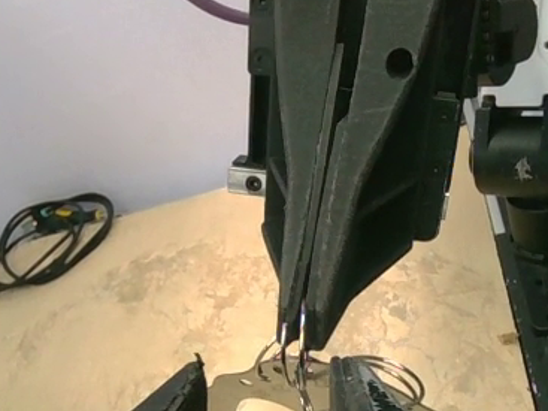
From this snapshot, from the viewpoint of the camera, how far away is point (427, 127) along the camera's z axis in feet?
0.679

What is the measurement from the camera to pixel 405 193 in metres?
0.210

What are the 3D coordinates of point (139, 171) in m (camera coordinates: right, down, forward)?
(-0.186, -0.046, 0.915)

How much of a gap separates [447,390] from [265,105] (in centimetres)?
34.1

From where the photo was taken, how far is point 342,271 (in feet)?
0.524

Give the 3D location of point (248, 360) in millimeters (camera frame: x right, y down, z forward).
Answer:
(-23, 144, 588)

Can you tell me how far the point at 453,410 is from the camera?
47.0cm

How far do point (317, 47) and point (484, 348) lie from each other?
389 millimetres

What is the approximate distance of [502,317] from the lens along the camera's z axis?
519 millimetres

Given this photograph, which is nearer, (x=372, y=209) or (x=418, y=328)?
(x=372, y=209)

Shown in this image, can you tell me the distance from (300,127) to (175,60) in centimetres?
66.5

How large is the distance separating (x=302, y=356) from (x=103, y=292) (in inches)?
25.33

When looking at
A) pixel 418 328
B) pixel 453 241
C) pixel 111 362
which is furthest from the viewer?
pixel 111 362

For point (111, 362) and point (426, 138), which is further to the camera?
point (111, 362)

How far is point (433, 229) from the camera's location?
220mm

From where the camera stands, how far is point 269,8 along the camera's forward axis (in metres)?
0.204

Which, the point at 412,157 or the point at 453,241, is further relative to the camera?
the point at 453,241

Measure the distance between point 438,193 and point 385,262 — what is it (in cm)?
3.6

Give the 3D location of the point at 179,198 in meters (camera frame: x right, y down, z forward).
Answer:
(-0.134, -0.009, 0.937)

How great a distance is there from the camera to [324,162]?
0.558 feet

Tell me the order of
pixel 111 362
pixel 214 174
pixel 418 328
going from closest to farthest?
pixel 418 328, pixel 111 362, pixel 214 174

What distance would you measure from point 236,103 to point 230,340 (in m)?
0.337

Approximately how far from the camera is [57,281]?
82.5cm
